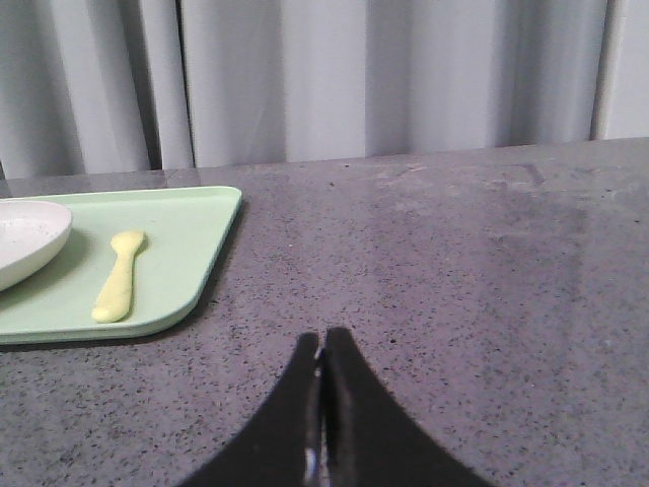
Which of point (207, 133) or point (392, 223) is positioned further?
point (207, 133)

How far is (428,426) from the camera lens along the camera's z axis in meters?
0.223

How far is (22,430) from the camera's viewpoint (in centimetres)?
23.8

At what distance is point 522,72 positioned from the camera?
64.3 centimetres

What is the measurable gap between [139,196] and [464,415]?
1.376ft

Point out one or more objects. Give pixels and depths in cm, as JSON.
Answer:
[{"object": "tray", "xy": [184, 254], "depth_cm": 40.5}]

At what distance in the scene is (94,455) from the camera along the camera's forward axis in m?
0.222

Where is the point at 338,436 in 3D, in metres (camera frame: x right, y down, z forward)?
(0.003, 0.033, 0.080)

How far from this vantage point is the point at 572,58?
2.042 feet

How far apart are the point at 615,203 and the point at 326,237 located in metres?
0.263

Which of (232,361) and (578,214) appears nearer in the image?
(232,361)

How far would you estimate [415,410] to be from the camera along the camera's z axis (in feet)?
0.765

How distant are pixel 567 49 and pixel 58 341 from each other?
2.067 ft

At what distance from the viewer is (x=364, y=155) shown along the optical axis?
0.668 meters

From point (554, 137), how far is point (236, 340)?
548 millimetres

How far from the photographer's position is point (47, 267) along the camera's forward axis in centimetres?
39.9

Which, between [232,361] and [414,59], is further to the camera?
[414,59]

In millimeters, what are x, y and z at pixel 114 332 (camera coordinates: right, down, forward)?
(-121, 58, 292)
